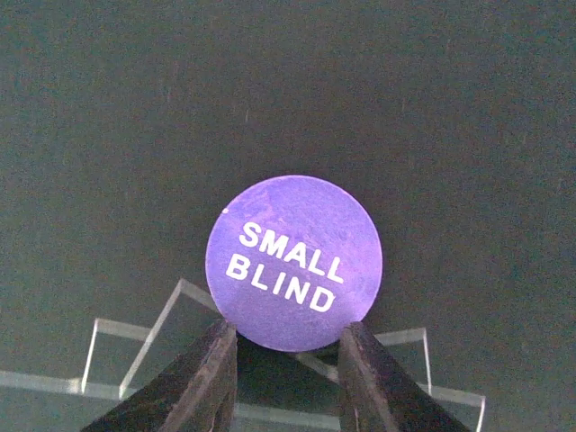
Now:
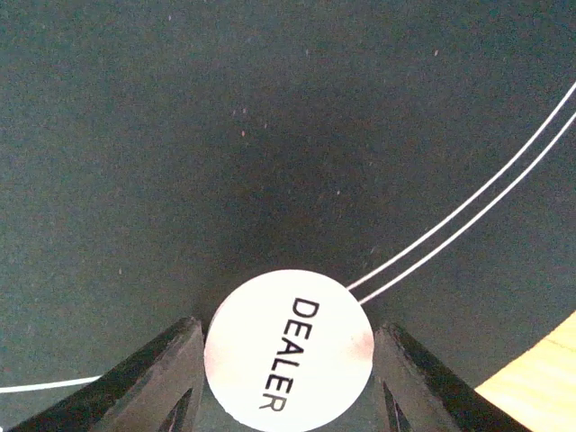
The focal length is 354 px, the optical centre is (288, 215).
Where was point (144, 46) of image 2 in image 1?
out of view
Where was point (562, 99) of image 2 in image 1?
out of view
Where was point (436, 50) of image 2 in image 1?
out of view
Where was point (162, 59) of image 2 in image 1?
out of view
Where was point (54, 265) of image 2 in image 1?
out of view
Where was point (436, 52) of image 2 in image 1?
out of view
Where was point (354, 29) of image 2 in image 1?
out of view
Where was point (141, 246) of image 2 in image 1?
out of view
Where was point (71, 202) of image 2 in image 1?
out of view
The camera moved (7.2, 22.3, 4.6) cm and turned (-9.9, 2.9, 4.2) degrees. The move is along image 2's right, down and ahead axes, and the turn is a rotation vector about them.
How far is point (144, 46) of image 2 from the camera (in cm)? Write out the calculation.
Same point in image 1: out of view, so can't triangulate
Depth ≈ 8.5 cm
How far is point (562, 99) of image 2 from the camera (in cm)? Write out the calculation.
Same point in image 1: out of view, so can't triangulate
Depth ≈ 9.6 cm
